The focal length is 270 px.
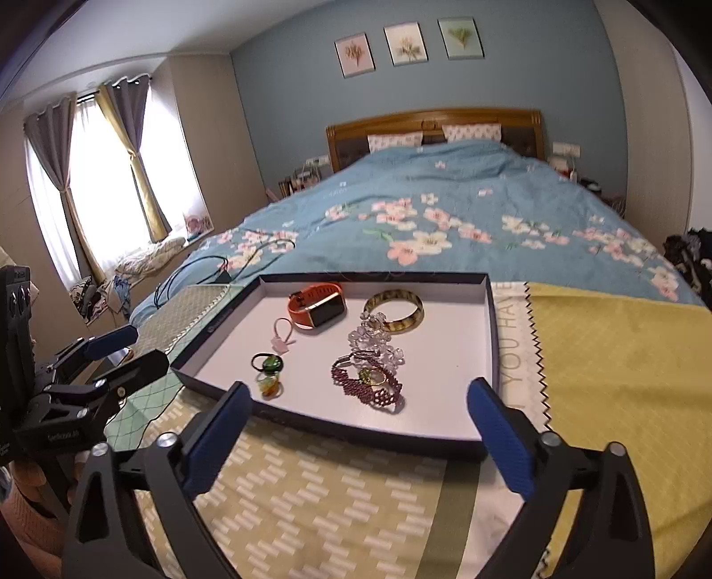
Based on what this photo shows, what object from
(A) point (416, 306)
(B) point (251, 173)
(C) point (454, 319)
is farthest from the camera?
(B) point (251, 173)

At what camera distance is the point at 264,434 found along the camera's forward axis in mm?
195

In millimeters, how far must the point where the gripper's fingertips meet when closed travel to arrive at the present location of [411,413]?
82

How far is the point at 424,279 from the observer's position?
0.291 metres

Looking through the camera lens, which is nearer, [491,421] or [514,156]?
[491,421]

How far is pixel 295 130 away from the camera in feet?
7.288

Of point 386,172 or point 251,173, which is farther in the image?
point 251,173

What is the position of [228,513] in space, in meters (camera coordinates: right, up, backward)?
(-0.091, -0.146, -0.138)

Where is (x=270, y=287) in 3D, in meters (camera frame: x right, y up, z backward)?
(-0.123, 0.030, -0.373)

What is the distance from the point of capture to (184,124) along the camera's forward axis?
1.661 metres

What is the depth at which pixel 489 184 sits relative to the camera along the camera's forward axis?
1021 mm

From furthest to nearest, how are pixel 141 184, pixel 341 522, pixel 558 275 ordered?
pixel 141 184 → pixel 558 275 → pixel 341 522

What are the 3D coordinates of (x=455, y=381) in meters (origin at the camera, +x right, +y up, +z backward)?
(0.078, -0.058, -0.202)

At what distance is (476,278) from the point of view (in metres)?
0.269

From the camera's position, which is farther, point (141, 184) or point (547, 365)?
point (141, 184)

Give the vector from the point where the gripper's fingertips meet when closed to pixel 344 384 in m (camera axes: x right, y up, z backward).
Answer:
(-0.012, -0.027, -0.094)

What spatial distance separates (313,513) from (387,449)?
2.62 inches

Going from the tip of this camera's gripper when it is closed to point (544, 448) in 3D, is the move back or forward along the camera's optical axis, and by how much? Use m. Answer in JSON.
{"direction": "back", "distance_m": 0.071}

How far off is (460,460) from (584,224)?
866mm

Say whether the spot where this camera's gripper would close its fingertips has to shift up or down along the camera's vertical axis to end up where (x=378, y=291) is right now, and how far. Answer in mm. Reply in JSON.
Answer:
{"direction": "up", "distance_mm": 57}

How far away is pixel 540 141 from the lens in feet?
4.677

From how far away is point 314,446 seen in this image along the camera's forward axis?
18.2cm

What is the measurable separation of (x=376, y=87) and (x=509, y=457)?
252.2 centimetres

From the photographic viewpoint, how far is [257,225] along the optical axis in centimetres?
114.0

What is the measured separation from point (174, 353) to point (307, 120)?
8.509 feet

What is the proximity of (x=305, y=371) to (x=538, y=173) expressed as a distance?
1599 millimetres

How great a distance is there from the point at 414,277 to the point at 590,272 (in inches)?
16.35
